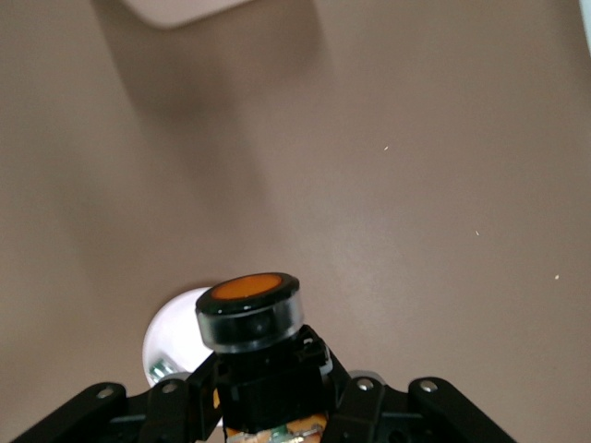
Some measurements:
- Which is nearer to us in this shot, pixel column 176, row 312 or pixel column 239, row 300? Format: JSON
- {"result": "pixel column 239, row 300"}
- Say the depth of pixel column 245, row 133. In m, please. Format: JSON
- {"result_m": 0.451}
- Could you estimate how far pixel column 390, row 237 is from the camera? In m, please. Format: JSON
- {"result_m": 0.468}
- camera to pixel column 6, row 252 distance pls
In m, please. Format: JSON
- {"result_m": 0.452}
- Depth to pixel column 488, row 25, please. In m, please. Format: JSON
- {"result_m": 0.450}
- What depth would a depth sensor at the camera report for pixel column 12, row 155? In m, please. Format: JSON
- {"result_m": 0.443}
